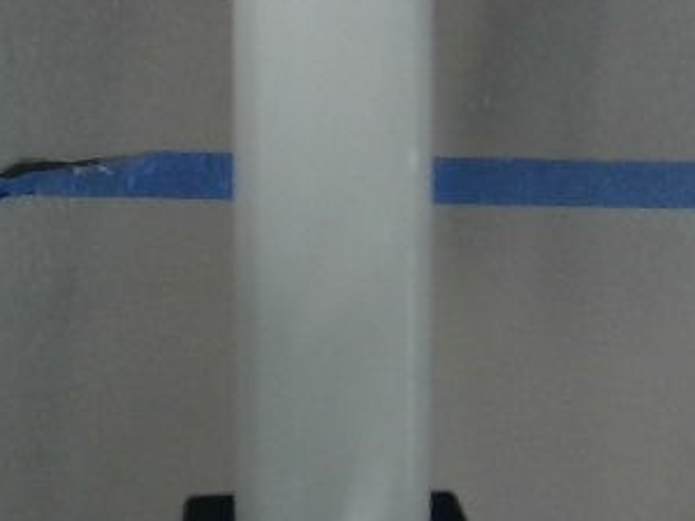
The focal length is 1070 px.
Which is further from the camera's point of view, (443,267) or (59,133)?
(443,267)

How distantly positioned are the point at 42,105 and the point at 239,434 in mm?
86

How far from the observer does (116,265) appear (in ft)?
0.69

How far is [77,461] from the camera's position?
0.23 m

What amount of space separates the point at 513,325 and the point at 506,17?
0.07 metres

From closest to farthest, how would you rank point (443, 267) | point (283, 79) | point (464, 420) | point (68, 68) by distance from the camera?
point (283, 79), point (68, 68), point (443, 267), point (464, 420)

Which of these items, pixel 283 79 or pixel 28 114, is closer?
pixel 283 79

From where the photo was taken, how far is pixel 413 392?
13.6cm

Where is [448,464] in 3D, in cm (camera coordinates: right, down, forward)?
(2.2, 4.5, 24.4)

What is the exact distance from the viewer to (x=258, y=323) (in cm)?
13.1

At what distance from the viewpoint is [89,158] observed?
19.8cm

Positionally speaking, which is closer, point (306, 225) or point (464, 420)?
point (306, 225)

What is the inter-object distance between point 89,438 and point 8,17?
9.6 cm

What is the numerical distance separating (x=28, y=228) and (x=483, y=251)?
89 mm

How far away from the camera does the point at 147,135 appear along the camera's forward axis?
197 mm

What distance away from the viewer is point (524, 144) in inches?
8.05

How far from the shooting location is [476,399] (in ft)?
0.77

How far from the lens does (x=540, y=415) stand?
0.783 feet

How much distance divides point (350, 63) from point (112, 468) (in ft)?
0.47

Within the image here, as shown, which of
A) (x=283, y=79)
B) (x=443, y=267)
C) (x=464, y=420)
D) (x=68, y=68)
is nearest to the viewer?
(x=283, y=79)

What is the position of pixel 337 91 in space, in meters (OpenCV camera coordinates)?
(-0.001, -0.020, 0.124)

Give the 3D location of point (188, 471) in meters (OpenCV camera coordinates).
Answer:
(-0.035, 0.046, 0.239)
